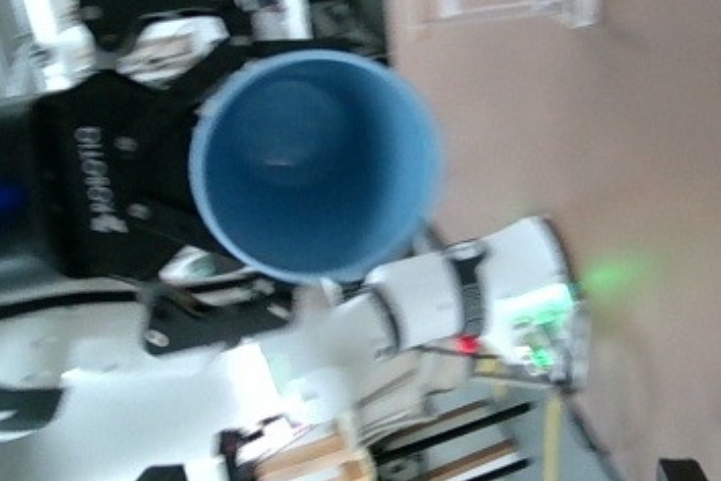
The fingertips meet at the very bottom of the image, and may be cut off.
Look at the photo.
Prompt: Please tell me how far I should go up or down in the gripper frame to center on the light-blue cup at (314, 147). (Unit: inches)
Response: Move the gripper 2.4 inches up.

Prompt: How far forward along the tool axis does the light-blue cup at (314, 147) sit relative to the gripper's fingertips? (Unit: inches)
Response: About 4.0 inches along the axis.

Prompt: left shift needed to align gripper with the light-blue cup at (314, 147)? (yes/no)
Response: yes

